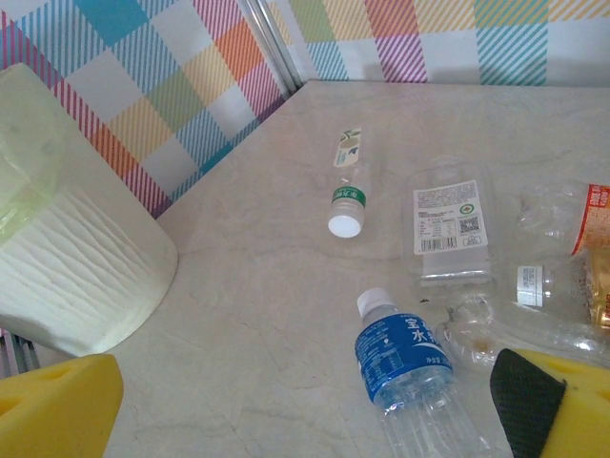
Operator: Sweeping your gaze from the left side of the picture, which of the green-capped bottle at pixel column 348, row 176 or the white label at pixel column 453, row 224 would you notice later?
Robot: The white label
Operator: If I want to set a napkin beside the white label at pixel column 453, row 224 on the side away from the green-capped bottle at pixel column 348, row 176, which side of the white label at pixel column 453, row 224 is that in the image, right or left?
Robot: Right
